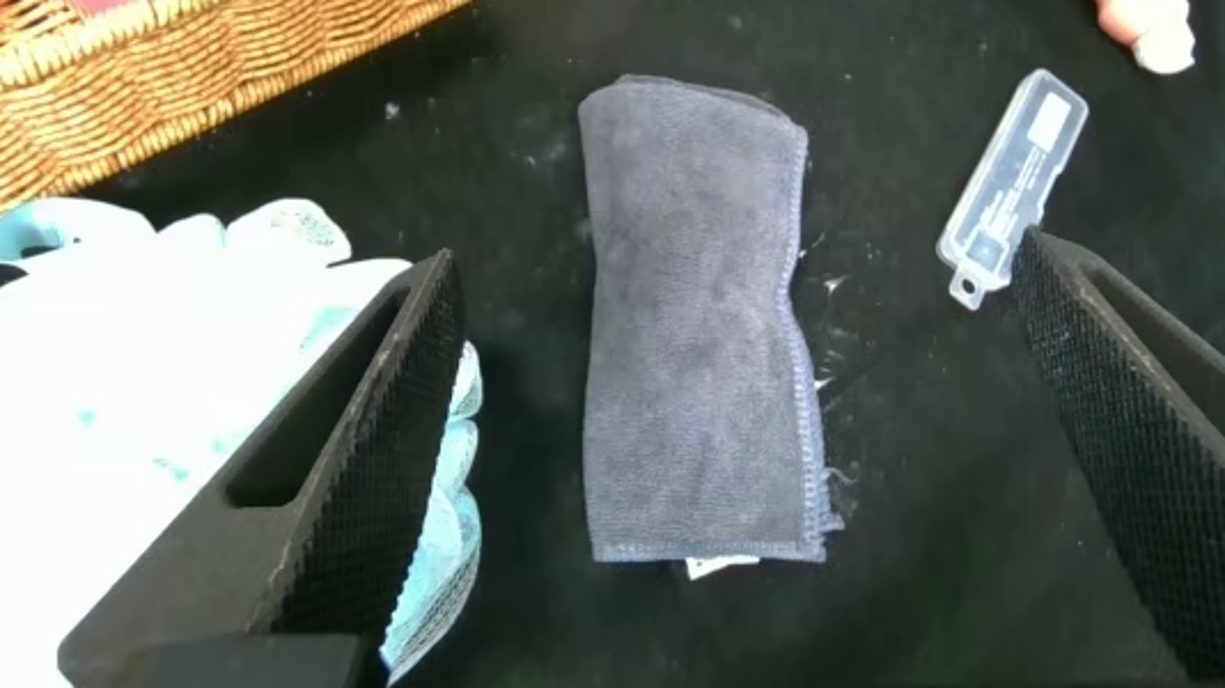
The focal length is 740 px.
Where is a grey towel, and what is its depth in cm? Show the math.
Position in the image: (705, 446)
Opposite edges: (707, 89), (712, 555)
Size in the image = √((712 - 707)² + (555 - 89)²) = 466 px
Actual size ≈ 17.2 cm
Distance from the camera = focal length · actual size / size in the image = 740 · 17.2 / 466 = 27.3 cm
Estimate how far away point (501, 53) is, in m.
0.311
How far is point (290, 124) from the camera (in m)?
0.278
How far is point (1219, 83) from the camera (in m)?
0.431
